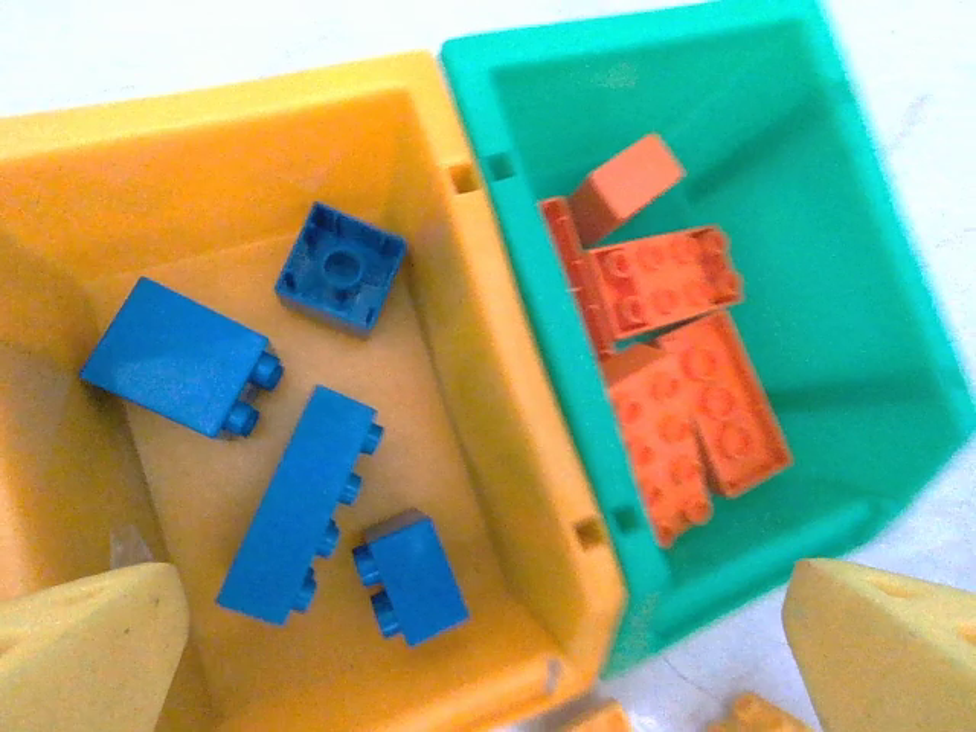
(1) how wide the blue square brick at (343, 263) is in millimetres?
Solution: I'd put it at 32 millimeters.
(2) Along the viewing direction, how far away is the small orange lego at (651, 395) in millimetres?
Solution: 187 millimeters or so.
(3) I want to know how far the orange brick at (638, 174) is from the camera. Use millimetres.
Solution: 206 millimeters.
